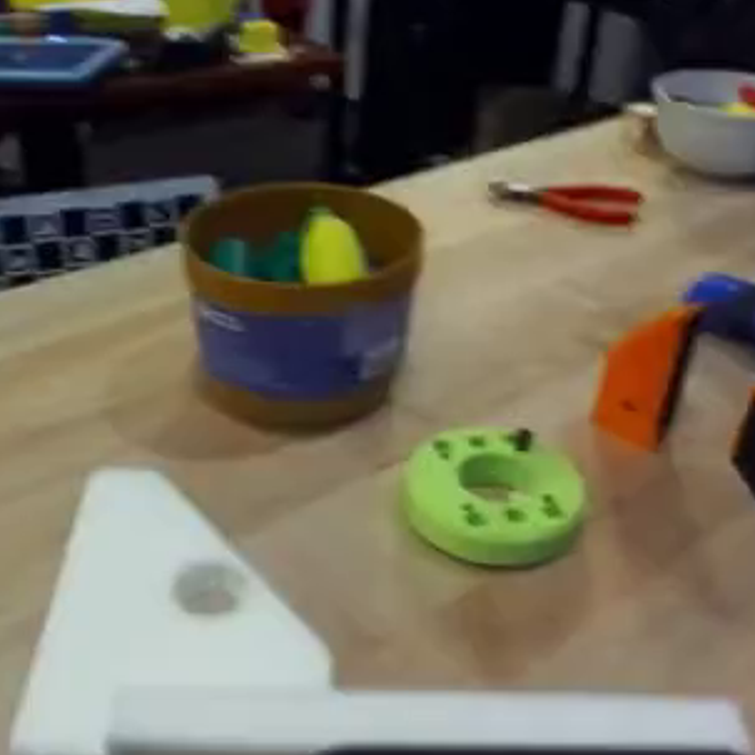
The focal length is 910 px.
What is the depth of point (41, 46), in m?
1.53
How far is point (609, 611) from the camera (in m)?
0.40
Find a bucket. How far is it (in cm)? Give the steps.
Position in the image: (305, 345)
Endpoints: (193, 306), (409, 306)
Span in pixels = 409 − 193 = 216 px
True span ≈ 11.6 cm
Depth = focal length × true span ÷ span in pixels = 910 × 11.6 ÷ 216 = 48.9 cm
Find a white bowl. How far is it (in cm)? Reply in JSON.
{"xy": [731, 145], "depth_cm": 81.2}
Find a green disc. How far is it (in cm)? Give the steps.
Position in the image: (492, 489)
Endpoints: (404, 497), (584, 497)
Span in pixels = 584 − 404 = 180 px
True span ≈ 8.6 cm
Depth = focal length × true span ÷ span in pixels = 910 × 8.6 ÷ 180 = 43.5 cm
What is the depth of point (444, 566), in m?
0.42
